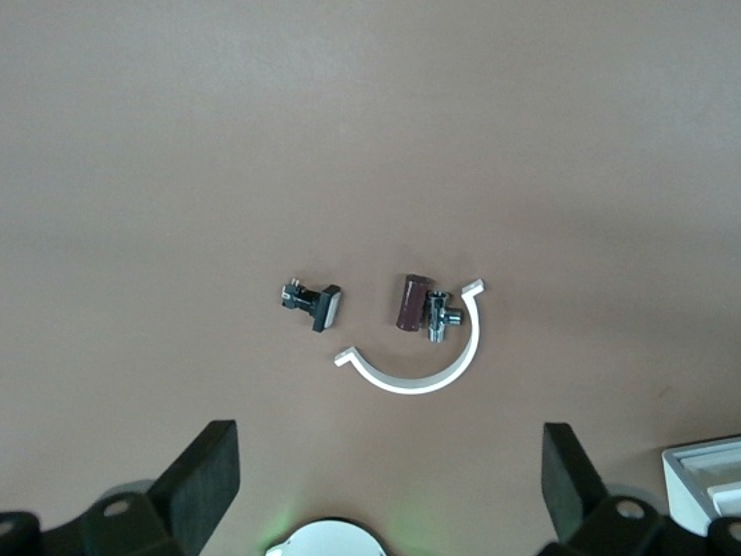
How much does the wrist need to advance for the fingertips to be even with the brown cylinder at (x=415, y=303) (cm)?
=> 42.5
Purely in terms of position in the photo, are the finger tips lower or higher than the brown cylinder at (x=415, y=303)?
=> lower
